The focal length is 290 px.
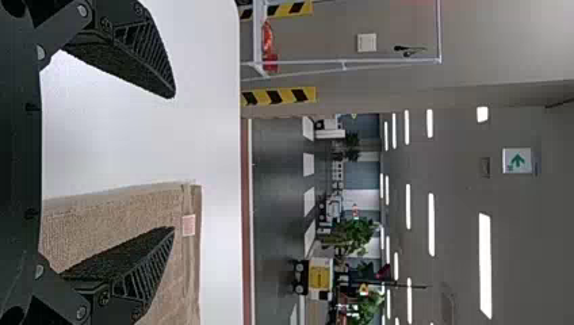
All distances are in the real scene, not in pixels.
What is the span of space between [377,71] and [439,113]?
4.10 metres

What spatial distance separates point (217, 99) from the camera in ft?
1.69

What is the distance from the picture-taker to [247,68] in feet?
7.08

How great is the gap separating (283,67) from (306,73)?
0.643ft

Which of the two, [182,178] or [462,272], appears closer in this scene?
[182,178]

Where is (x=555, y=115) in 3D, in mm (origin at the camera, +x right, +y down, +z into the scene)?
(2209, -375, 2388)

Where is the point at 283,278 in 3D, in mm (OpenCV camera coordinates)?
(-56, 1845, 4613)

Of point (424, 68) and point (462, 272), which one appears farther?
point (462, 272)

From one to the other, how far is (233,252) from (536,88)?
2310 millimetres

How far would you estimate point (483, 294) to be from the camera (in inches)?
142.38

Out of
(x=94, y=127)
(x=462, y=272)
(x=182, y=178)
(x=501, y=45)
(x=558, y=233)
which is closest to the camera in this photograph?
(x=94, y=127)

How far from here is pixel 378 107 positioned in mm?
2493

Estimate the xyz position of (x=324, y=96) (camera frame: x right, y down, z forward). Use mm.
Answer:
(264, -461, 2095)

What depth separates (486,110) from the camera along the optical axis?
3.54 metres

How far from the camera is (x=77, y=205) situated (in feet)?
0.79

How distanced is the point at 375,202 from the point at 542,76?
324.94 inches

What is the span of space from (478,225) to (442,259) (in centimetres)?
182.5

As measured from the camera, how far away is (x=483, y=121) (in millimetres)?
3596

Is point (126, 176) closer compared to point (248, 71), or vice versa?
point (126, 176)

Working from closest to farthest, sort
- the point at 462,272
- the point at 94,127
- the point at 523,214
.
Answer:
the point at 94,127, the point at 523,214, the point at 462,272

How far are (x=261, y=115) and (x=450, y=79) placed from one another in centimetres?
154.2

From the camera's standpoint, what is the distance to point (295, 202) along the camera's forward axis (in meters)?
5.76

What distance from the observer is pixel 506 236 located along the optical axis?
10.303 ft
